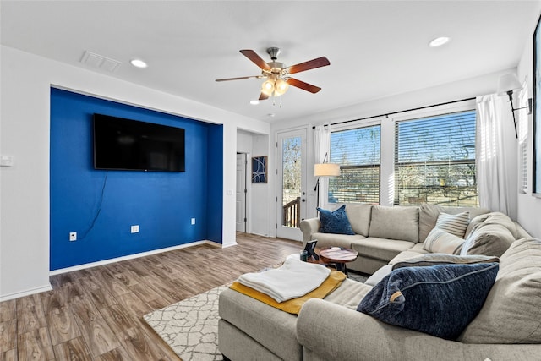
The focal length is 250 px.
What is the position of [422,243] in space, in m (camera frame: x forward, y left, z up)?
(3.18, -1.95, -0.81)

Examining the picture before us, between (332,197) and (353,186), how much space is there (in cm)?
46

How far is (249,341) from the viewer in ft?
4.70

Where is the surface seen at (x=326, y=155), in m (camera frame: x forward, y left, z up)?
(4.68, -1.06, 0.48)

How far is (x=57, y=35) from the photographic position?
2.37 m

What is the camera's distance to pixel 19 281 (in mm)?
2609

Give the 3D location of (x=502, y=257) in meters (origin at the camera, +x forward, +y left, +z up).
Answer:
(1.38, -1.29, -0.43)

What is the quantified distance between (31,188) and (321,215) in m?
3.60

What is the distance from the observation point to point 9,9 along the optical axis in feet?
6.63

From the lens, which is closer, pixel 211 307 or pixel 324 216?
pixel 211 307

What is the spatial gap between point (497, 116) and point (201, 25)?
11.6 ft

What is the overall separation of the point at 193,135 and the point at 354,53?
10.6ft

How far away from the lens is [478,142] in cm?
318

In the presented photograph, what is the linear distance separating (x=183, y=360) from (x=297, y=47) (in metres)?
2.88

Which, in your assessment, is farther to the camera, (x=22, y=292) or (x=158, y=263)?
(x=158, y=263)

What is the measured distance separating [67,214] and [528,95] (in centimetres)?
525

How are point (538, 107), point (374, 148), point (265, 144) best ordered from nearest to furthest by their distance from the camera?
point (538, 107)
point (374, 148)
point (265, 144)

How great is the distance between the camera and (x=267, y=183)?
567cm

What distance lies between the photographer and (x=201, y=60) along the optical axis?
2812mm

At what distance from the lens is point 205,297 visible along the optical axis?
2637 mm

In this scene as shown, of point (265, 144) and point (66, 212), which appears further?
point (265, 144)

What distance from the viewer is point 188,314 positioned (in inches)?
89.7

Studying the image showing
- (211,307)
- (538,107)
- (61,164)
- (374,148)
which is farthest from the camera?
(374,148)
